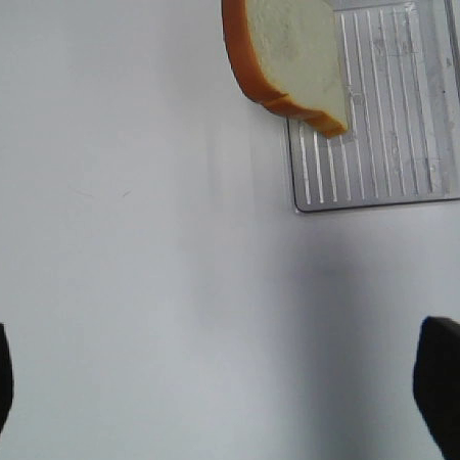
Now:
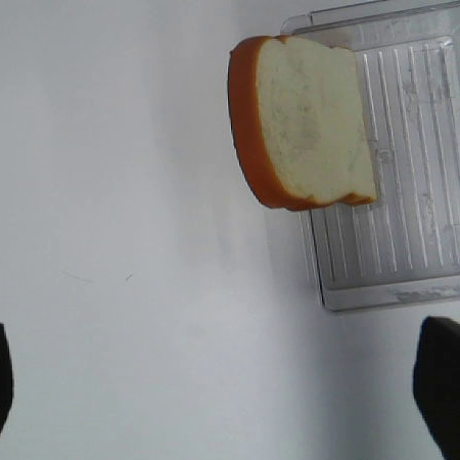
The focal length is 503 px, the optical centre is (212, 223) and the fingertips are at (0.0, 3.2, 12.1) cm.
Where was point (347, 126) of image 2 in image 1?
[322, 57]
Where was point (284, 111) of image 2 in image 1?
[268, 19]
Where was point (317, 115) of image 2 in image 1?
[296, 35]
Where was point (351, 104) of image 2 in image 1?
[327, 43]
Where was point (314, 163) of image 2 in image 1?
[292, 70]
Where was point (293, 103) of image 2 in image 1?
[275, 16]
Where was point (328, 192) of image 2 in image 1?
[304, 100]
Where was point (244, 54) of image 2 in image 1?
out of view
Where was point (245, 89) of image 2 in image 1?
out of view
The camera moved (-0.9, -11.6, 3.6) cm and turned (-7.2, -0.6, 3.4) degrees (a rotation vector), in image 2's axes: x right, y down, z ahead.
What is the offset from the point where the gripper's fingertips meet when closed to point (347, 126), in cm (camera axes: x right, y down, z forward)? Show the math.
In image 1: (322, 57)
Lens distortion: small
With the camera's turn undone = (322, 57) rotated by (7.2, 0.6, -3.4) degrees = (321, -24)
Shift in y = -24 - 126 = -150 px
Pixels from centre = -24 - 223 = -247 px
Depth = (focal length × move down - pixels from centre × move ahead) / shift = (503 × (-11.6) - (-247) × 3.6) / (-150) = (-5834.8 - (-889.2)) / (-150) = -4945.6 / (-150) = 33.0 cm
Right of the camera = (x - centre x) × depth / focal length = (347 - 212) × 33.0 / 503 = 8.9 cm
Down from the camera = (y - centre y) × depth / focal length = (126 - 223) × 33.0 / 503 = -6.4 cm
Offset = (right, down, depth) - fingertips = (8.9, -6.4, 33.0) - (0.0, 3.2, 12.1) = (8.9, -9.6, 20.9) cm
Between the fingers? no
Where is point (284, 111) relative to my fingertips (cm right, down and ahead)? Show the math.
In image 1: (268, 19)
Lens distortion: small
With the camera's turn undone = (268, 19) rotated by (7.2, 0.6, -3.4) degrees = (262, -63)
Shift in y = -63 - 111 = -174 px
Pixels from centre = -63 - 223 = -286 px
Depth = (focal length × move down - pixels from centre × move ahead) / shift = (503 × (-11.6) - (-286) × 3.6) / (-174) = (-5834.8 - (-1029.6)) / (-174) = -4805.2 / (-174) = 27.6 cm
Right of the camera = (x - centre x) × depth / focal length = (284 - 212) × 27.6 / 503 = 4.0 cm
Down from the camera = (y - centre y) × depth / focal length = (111 - 223) × 27.6 / 503 = -6.1 cm
Offset = (right, down, depth) - fingertips = (4.0, -6.1, 27.6) - (0.0, 3.2, 12.1) = (4.0, -9.3, 15.5) cm
Between the fingers? no
